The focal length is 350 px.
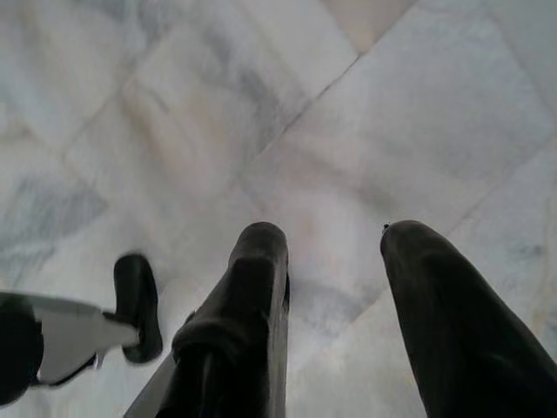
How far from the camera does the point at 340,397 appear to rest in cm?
60.6

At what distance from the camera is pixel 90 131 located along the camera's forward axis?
0.641 metres

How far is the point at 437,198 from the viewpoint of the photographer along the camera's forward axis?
601 millimetres

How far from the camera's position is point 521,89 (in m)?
0.595

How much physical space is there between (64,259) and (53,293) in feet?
0.215

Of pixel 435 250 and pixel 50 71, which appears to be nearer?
pixel 435 250

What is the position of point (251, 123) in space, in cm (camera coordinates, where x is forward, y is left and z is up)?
(62.3, 5.1, 14.4)

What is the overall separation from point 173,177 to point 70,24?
0.349m

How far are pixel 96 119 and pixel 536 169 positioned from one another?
2.546 feet

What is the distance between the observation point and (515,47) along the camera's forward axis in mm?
596

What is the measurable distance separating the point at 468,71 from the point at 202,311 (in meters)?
0.675

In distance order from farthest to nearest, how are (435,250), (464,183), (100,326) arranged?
(464,183) → (100,326) → (435,250)

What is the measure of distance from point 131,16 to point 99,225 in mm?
385

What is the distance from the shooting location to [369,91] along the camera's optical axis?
0.609 meters

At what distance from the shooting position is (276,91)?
0.620 metres

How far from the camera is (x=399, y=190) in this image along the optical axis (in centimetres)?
60.4

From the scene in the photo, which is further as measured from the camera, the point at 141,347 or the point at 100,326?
the point at 141,347

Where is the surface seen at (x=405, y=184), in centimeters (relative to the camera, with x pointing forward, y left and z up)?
(60.4, -21.4, 3.5)

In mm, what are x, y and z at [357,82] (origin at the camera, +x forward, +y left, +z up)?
(611, -134, 212)

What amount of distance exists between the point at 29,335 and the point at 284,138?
17.62 inches

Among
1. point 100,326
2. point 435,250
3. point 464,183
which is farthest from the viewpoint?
point 464,183

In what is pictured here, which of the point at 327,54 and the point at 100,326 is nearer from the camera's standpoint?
the point at 100,326

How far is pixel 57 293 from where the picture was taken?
63.5 cm
